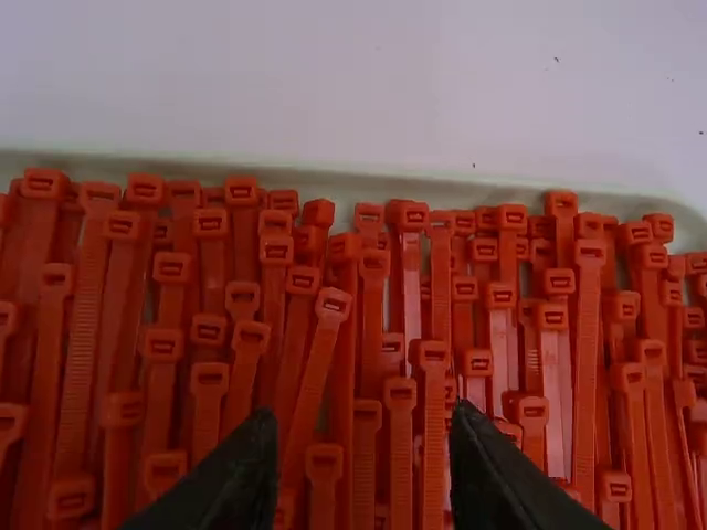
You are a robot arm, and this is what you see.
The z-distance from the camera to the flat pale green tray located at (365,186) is 0.136m.
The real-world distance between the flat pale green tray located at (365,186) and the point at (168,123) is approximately 0.065m.
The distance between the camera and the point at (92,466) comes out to 0.104m.
